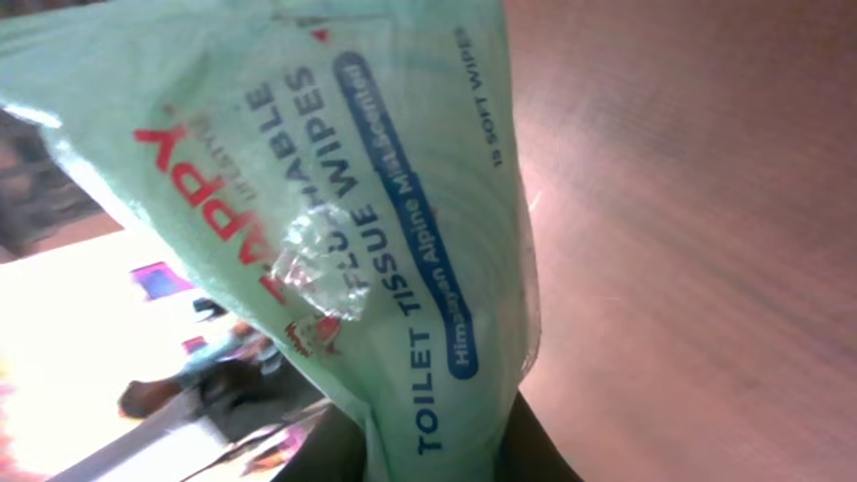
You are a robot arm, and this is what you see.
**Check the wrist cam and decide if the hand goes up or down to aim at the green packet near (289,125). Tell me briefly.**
In the gripper's camera frame, the direction toward the green packet near (289,125) is up.

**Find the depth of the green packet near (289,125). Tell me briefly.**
From the lens, the green packet near (289,125) is about 73mm away.

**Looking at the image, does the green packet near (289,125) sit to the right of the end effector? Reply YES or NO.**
NO

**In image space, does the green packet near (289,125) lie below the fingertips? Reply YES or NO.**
NO.

